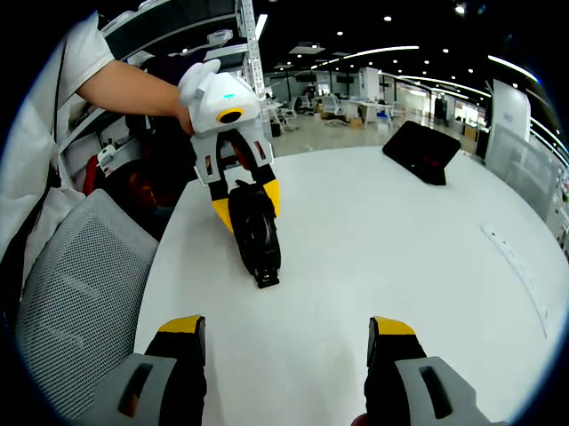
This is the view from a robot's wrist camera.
- Could you check which is nearer to the camera, the surface at (x=231, y=343) or the surface at (x=296, y=297)?
a. the surface at (x=231, y=343) b. the surface at (x=296, y=297)
- a
- In this image, is the tape measure near (x=256, y=229) over 32 cm away from the camera?
a. No b. Yes
- a
- Let me know the depth of the surface at (x=321, y=171).
a. 41.0 cm b. 18.8 cm c. 27.8 cm
- a
- Tell me the distance from the viewpoint to the surface at (x=383, y=201).
a. 30.3 cm b. 53.8 cm c. 9.6 cm d. 17.1 cm
- a
- How far away does the surface at (x=200, y=307) sit from the point where this was shot?
a. 8.5 cm b. 18.7 cm c. 3.9 cm d. 40.9 cm
- b
- The tape measure near (x=256, y=229) from the surface at (x=200, y=307), distance?
a. 24.9 cm b. 11.4 cm c. 5.2 cm d. 2.4 cm
- b
- More than 200 cm between the camera and the surface at (x=286, y=126)?
a. Yes b. No
- a
